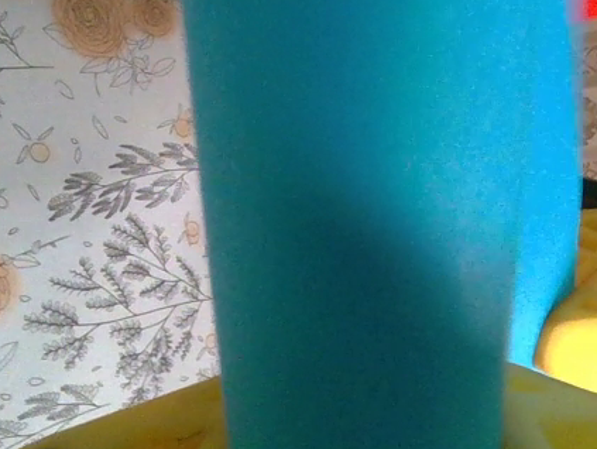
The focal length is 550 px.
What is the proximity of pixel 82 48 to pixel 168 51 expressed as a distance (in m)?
0.057

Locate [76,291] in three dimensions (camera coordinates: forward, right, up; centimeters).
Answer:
(27.7, -10.5, -3.1)

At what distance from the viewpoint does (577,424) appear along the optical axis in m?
0.069

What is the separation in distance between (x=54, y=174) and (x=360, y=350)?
25.4 centimetres

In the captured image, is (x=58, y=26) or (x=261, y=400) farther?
(x=58, y=26)

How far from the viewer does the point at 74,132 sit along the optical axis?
0.278 m

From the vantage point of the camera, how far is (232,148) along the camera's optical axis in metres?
0.046

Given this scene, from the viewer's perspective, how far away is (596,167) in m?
0.630

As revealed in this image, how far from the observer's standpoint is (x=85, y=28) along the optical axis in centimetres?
28.4

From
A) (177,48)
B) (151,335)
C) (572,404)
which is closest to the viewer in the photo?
(572,404)

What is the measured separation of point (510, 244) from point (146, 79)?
0.295 metres

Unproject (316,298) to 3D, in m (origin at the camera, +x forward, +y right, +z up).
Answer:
(0.047, 0.002, -0.006)

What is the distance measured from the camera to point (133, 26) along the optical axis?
12.12 inches

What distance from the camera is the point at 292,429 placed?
0.052 m

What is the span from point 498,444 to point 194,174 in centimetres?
29.6

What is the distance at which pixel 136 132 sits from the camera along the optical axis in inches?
12.11

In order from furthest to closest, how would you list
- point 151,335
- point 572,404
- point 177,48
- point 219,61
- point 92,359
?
1. point 177,48
2. point 151,335
3. point 92,359
4. point 572,404
5. point 219,61

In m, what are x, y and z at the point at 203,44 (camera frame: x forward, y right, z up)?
(0.046, -0.008, 0.015)

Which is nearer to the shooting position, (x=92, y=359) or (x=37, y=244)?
(x=37, y=244)

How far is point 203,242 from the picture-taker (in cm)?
34.5

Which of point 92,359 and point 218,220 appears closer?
point 218,220

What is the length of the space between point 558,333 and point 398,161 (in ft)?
0.352
